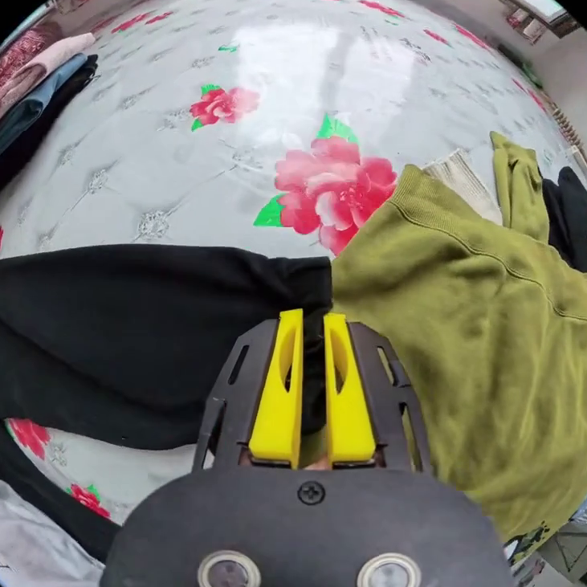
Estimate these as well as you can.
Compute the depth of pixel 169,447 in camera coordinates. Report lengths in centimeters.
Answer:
~18.1 centimeters
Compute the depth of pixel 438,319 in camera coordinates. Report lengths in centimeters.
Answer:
~18.7 centimeters
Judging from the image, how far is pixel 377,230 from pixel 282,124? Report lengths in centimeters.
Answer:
~16.6 centimeters
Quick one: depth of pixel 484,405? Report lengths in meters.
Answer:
~0.163 meters
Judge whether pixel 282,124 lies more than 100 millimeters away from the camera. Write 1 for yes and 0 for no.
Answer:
1
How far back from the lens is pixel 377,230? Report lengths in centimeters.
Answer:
~20.3 centimeters
